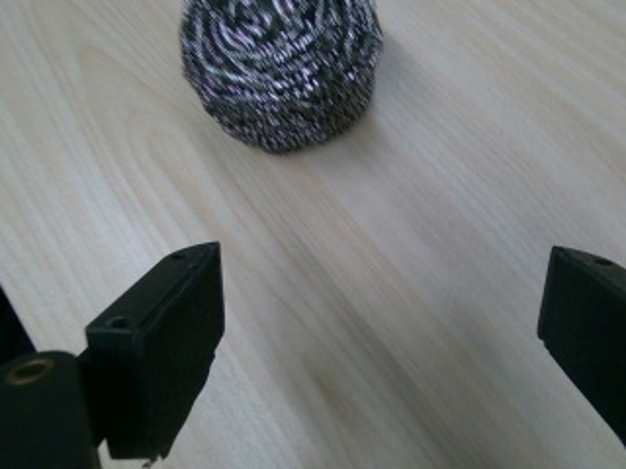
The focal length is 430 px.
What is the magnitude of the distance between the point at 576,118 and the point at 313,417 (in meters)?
0.13

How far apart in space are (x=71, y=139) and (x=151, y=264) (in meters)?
0.06

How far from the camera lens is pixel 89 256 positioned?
15.0cm

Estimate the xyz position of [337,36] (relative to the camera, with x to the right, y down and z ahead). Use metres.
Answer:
(0.007, -0.053, 0.113)

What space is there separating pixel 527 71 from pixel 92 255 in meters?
0.16

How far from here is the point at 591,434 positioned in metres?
0.11

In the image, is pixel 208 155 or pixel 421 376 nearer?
pixel 421 376

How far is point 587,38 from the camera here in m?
0.14

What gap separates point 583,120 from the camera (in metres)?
0.13

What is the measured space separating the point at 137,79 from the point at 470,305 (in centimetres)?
14.4

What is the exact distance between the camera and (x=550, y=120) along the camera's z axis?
0.14m

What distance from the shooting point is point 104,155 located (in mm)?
158

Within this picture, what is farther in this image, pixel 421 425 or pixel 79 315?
pixel 79 315

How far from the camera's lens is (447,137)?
14.0cm

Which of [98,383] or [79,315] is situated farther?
[79,315]

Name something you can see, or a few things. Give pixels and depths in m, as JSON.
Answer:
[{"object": "scourer", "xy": [280, 67], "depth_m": 0.113}]

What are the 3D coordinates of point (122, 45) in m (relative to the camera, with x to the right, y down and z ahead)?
(-0.074, -0.073, 0.169)

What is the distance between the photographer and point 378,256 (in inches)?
5.30
